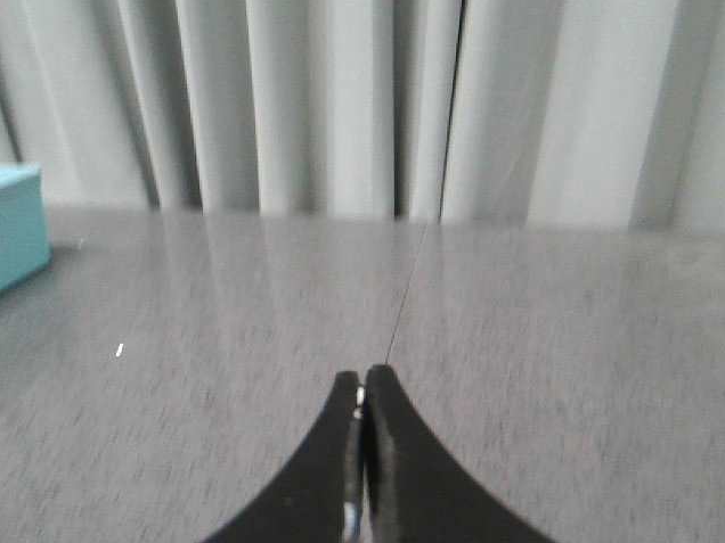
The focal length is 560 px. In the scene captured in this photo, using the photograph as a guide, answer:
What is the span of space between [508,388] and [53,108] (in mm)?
708

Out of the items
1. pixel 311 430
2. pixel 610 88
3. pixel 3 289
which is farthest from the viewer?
pixel 610 88

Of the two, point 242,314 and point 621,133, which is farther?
point 621,133

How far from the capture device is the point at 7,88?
0.783 m

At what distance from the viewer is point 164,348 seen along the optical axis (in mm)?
459

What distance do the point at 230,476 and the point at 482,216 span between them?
480 mm

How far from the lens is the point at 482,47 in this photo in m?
0.595

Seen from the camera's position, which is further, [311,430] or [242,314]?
[242,314]

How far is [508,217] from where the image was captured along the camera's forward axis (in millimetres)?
706

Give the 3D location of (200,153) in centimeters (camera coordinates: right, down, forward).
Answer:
(-21.8, -16.0, 75.2)

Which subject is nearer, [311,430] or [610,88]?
[311,430]

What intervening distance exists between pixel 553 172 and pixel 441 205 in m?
0.138

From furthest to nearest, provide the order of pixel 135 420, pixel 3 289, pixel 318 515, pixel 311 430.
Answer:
pixel 3 289 → pixel 135 420 → pixel 311 430 → pixel 318 515

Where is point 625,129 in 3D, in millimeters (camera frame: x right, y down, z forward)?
(290, -157, 615)

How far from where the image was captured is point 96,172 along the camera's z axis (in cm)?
79.4

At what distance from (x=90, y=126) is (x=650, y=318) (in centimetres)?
71.5

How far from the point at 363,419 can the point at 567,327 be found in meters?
0.410

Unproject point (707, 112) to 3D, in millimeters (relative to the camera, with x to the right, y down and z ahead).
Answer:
(377, -175, 608)

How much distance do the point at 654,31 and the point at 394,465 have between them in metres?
0.627

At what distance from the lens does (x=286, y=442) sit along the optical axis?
35.1 centimetres

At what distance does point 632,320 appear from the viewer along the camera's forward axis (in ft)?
1.549

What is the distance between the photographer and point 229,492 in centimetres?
31.7

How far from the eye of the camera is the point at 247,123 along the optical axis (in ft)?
2.444
